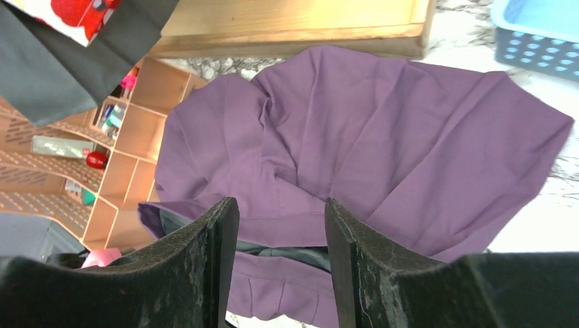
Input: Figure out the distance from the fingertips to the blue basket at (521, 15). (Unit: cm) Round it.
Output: ~36 cm.
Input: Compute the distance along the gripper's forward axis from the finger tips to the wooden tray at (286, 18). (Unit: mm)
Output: ~395 mm.
